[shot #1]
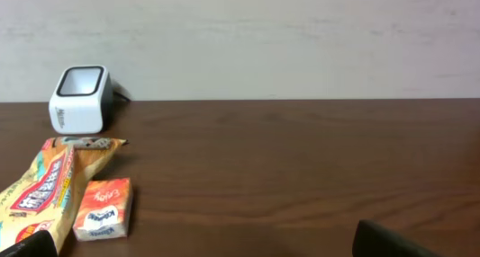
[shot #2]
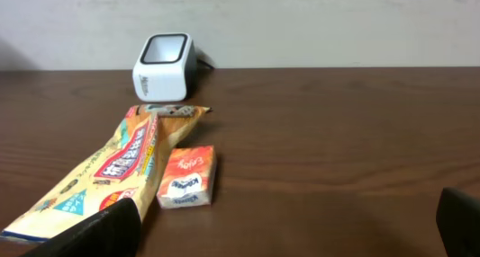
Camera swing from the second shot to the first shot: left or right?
Right
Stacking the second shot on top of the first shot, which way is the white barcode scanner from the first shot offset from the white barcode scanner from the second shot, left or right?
Left
